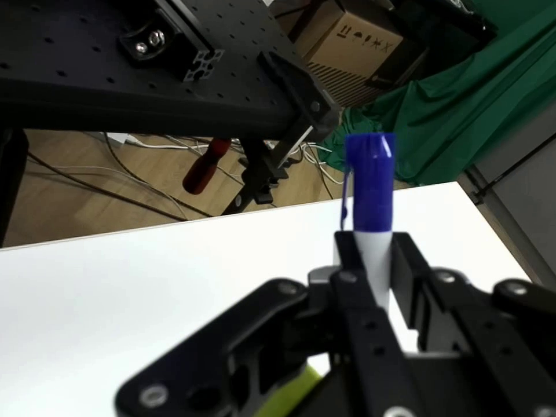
far object pixel (406,301) vs pixel (134,182) ... pixel (134,182)
distance pixel (415,374) to pixel (406,301) ... 0.05 meters
nearest to cam (pixel (317,86)|pixel (205,245)) ... pixel (205,245)
closer: pixel (495,165) or pixel (415,374) ... pixel (415,374)
distance from camera to pixel (274,160) ... 0.44 meters
